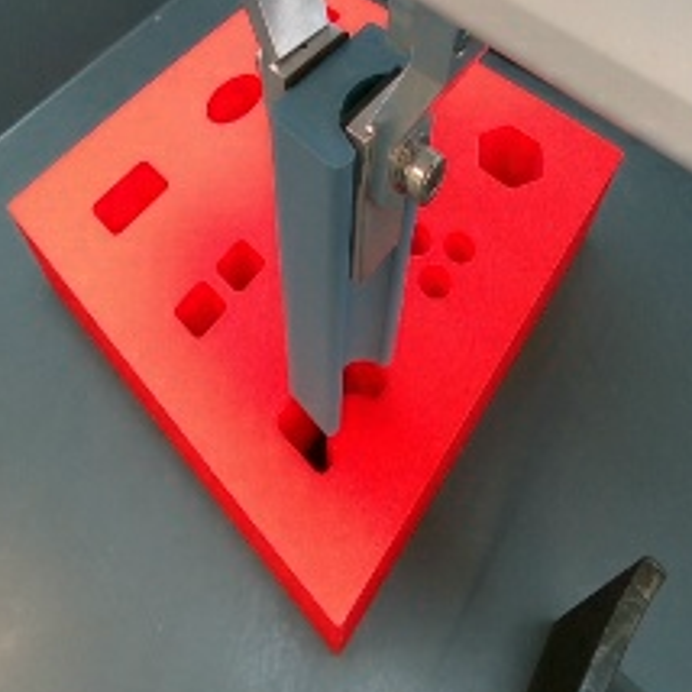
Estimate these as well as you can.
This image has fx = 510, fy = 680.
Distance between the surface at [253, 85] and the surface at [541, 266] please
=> 0.179 m
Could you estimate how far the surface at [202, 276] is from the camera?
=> 0.228 m
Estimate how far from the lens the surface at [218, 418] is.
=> 0.200 m
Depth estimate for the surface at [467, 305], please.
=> 0.225 m
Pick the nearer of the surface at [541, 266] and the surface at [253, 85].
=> the surface at [541, 266]
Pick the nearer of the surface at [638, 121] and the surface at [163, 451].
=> the surface at [638, 121]
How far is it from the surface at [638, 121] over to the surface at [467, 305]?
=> 0.161 m
